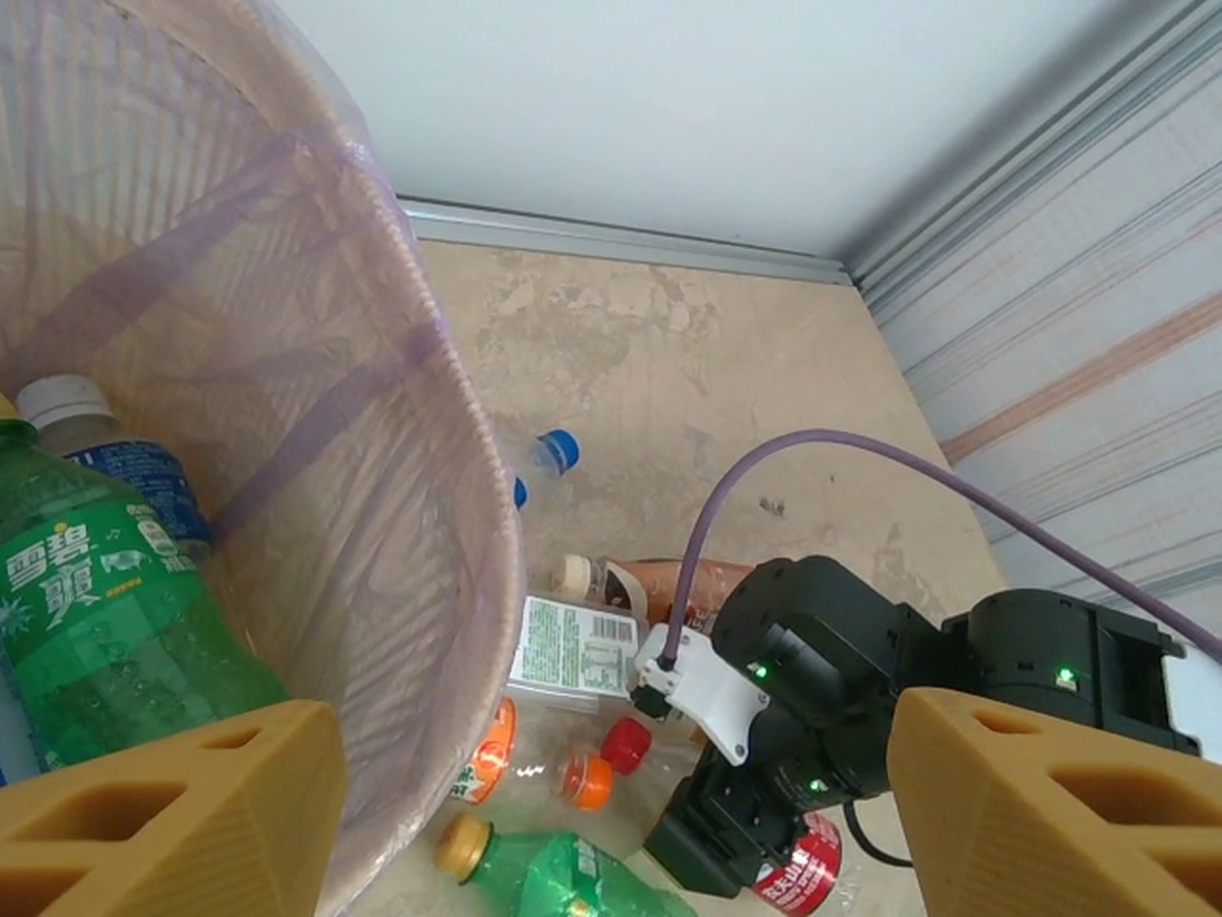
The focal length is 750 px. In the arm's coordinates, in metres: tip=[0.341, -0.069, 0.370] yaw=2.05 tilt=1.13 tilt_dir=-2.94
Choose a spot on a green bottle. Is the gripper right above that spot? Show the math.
Green bottle: pixel (115, 612)
Spot straight below the gripper: (465, 788)
Offset right in the image ≈ -0.071 m
Offset up in the image ≈ 0.057 m
Image right, in the arm's axes = (cos(yaw), sin(yaw)) = (cos(2.05), sin(2.05)) = (-0.461, 0.887)
Image up, in the arm's axes = (-sin(yaw), cos(yaw)) = (-0.887, -0.461)
Move = offset right × image right + offset up × image up = -0.071 × (-0.461, 0.887) + 0.057 × (-0.887, -0.461) = (-0.018, -0.089) m
New position = tip + move = (0.341, -0.069) + (-0.018, -0.089) = (0.323, -0.158) m
Length of the move = √((-0.018)² + (-0.089)²) = 0.091 m
Lined up (within 0.02 m)? 0.091 ≥ 0.02, so no
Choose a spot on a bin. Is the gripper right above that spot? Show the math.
Bin: pixel (382, 476)
Spot straight below the gripper: (465, 788)
Offset right in the image ≈ -0.017 m
Offset up in the image ≈ 0.083 m
Image right, in the arm's axes = (cos(yaw), sin(yaw)) = (cos(2.05), sin(2.05)) = (-0.461, 0.887)
Image up, in the arm's axes = (-sin(yaw), cos(yaw)) = (-0.887, -0.461)
Move = offset right × image right + offset up × image up = -0.017 × (-0.461, 0.887) + 0.083 × (-0.887, -0.461) = (-0.066, -0.053) m
New position = tip + move = (0.341, -0.069) + (-0.066, -0.053) = (0.275, -0.122) m
Length of the move = √((-0.066)² + (-0.053)²) = 0.085 m
Lined up (within 0.02 m)? 0.085 ≥ 0.02, so no
